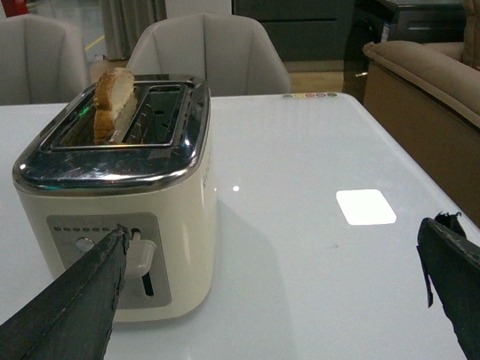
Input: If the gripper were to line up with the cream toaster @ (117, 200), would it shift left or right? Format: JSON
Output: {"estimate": "left"}
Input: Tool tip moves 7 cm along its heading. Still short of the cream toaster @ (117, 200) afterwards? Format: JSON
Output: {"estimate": true}
